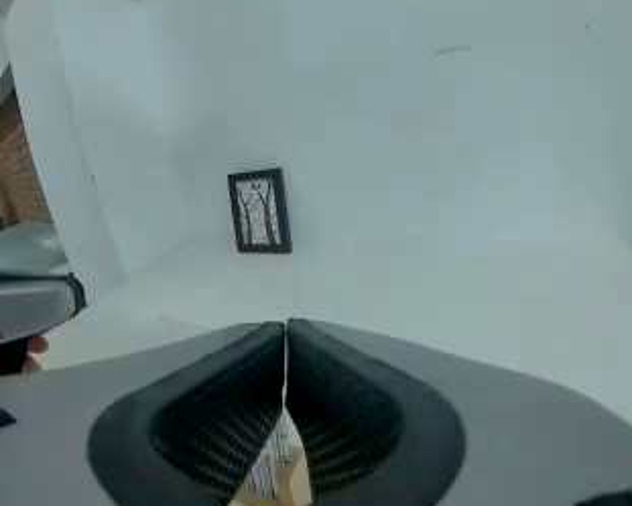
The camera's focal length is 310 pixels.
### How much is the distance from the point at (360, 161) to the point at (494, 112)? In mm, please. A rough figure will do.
198 millimeters

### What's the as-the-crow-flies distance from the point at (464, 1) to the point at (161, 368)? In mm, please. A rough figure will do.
447 millimeters

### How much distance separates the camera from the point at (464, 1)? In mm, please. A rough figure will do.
277 millimeters

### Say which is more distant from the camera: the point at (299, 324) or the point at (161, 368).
The point at (299, 324)

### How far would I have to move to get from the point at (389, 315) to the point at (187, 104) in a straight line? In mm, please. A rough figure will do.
520 millimeters

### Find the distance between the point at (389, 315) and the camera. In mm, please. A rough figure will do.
366 millimeters

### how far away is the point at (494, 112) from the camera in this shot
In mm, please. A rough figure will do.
335 millimeters

